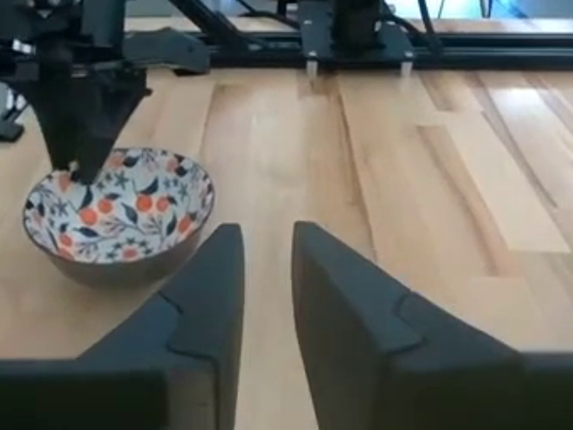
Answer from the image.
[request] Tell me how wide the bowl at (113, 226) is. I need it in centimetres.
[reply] about 11.8 centimetres
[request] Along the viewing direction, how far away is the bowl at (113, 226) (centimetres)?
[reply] about 38.8 centimetres
